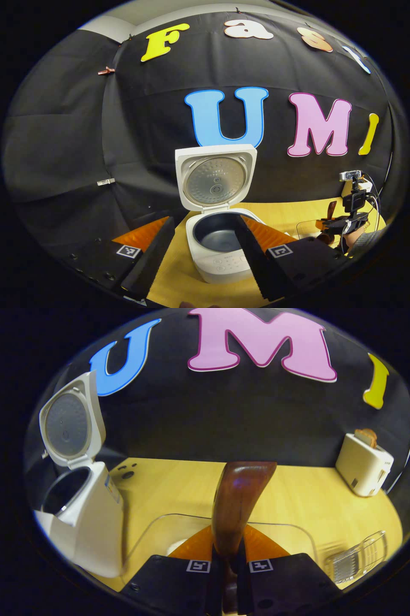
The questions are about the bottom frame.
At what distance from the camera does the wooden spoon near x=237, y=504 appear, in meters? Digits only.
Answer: 0.070
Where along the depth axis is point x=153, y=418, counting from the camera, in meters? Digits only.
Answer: 0.381
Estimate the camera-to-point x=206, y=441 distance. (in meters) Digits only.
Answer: 0.432
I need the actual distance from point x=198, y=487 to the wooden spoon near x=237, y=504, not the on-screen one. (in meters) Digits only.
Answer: 0.324
